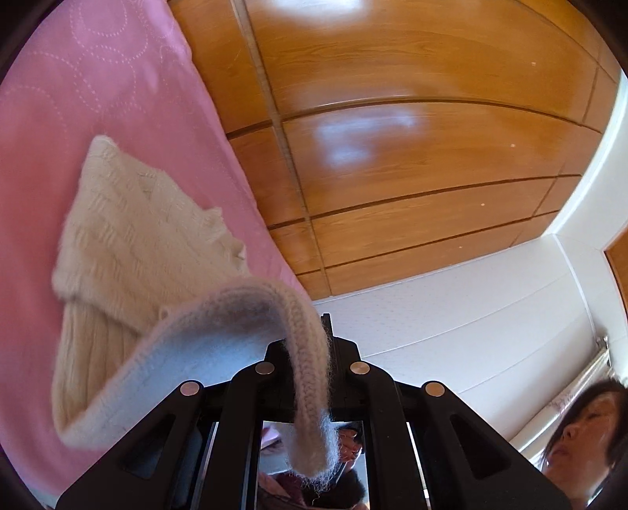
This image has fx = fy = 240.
Q: What's the range from the camera to the surface at (420, 123) in inches? Use a full sentence.
A: The camera's distance to the surface at (420, 123) comes out to 21.6 inches.
Q: I'd like the distance from the camera to the surface at (212, 89). Answer in inches. Use a full sentence.
A: The surface at (212, 89) appears at a camera distance of 15.6 inches.
Q: What's farther from the viewpoint: the surface at (207, 148) or the surface at (487, 339)? Use a full sentence.
A: Of the pair the surface at (207, 148) and the surface at (487, 339), the one farther out is the surface at (487, 339).
Q: Who is nearer to the camera, the surface at (495, 157) or the surface at (487, 240)? Use a full sentence.
A: Comparing the surface at (495, 157) and the surface at (487, 240), the smaller distance from the camera belongs to the surface at (495, 157).
Q: How distant is the surface at (396, 142) from the surface at (487, 240) in inches? Use a full sentence.
A: The surface at (487, 240) and the surface at (396, 142) sit about 37.8 inches from each other.
Q: How far do you reckon the surface at (495, 157) is from the surface at (420, 123) in inches? Use a full sentence.
A: The direct distance between the surface at (495, 157) and the surface at (420, 123) works out to 15.4 inches.
Q: Give me the depth of the surface at (396, 142). Answer in inches. Use a full sentence.
A: Judging by eye, the surface at (396, 142) is 23.7 inches from the camera.
